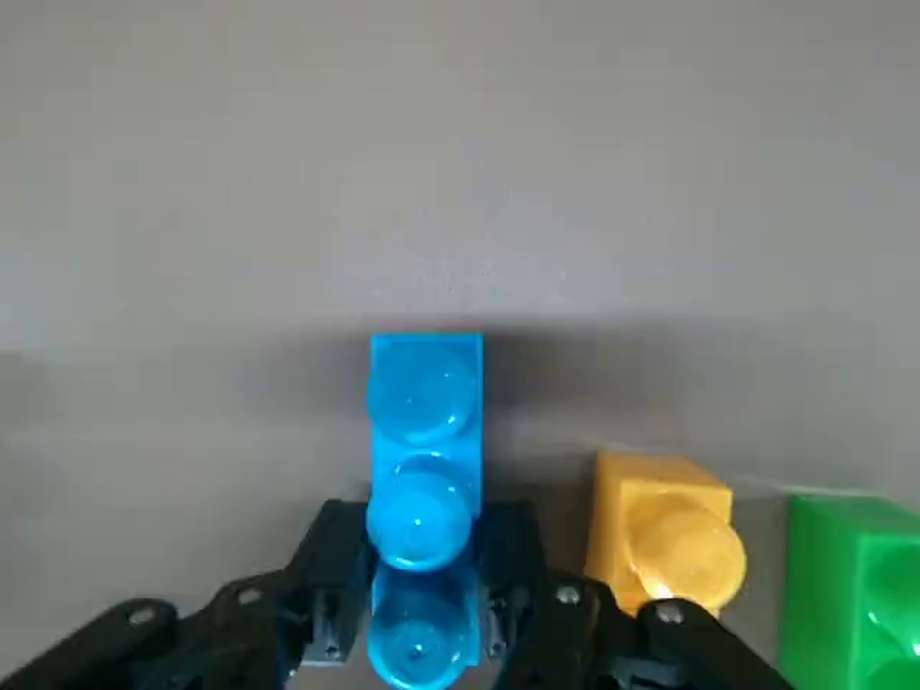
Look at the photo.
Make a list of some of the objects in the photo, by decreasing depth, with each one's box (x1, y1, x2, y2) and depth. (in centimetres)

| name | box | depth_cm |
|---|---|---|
| green toy brick | [779, 496, 920, 690] | 15.5 |
| yellow toy brick | [585, 451, 746, 615] | 14.2 |

